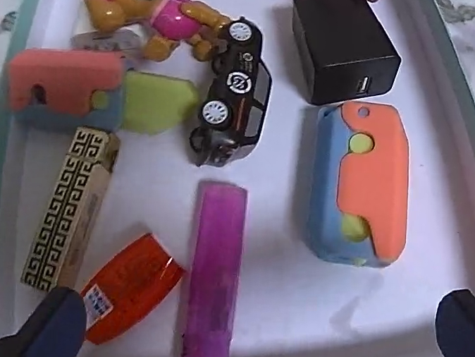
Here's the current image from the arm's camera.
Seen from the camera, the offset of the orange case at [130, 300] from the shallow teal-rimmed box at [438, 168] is 0.14 m to the left, 0.05 m down and 0.03 m back.
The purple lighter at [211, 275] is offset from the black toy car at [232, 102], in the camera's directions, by 0.01 m to the left, 0.07 m down and 0.01 m back.
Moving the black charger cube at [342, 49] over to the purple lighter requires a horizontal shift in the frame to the left.
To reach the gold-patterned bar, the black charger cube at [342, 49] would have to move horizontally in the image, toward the left.
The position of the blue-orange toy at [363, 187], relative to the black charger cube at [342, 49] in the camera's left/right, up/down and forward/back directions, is 0.00 m to the right, 0.06 m down and 0.02 m back.
